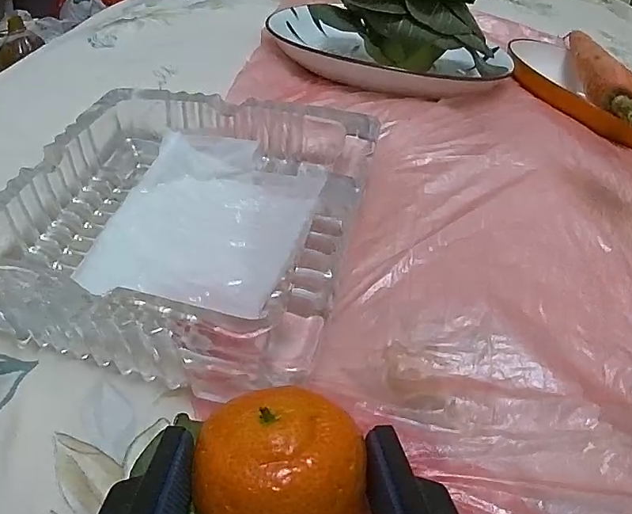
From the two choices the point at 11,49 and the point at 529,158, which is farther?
the point at 11,49

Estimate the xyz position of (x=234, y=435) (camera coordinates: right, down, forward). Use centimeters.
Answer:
(-1.8, 3.9, 10.1)

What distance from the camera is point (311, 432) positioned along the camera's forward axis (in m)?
0.102

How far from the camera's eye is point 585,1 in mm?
894

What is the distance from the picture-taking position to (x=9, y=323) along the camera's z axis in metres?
0.145

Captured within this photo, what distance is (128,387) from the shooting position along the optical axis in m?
0.142

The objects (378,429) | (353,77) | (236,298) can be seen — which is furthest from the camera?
(353,77)

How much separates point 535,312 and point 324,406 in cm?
10.0

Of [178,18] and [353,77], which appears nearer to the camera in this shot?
[353,77]

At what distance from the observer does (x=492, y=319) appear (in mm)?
165

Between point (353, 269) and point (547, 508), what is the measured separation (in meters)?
0.106

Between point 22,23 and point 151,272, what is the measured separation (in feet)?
4.357

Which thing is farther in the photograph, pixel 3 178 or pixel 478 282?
pixel 3 178

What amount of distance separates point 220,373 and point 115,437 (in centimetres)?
3.8

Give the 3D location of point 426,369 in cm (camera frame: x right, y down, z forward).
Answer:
(3.6, 3.5, 14.9)

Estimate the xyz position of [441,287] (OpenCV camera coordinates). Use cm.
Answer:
(4.6, 1.0, 17.4)

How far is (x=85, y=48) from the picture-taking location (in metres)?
0.358

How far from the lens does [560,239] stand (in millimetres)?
200

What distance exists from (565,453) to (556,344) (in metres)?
0.043

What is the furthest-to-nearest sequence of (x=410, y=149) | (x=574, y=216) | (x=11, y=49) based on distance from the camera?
1. (x=11, y=49)
2. (x=410, y=149)
3. (x=574, y=216)

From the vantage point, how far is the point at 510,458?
0.126 m

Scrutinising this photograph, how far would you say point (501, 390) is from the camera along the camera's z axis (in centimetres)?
14.4

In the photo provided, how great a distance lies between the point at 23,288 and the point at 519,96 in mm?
335
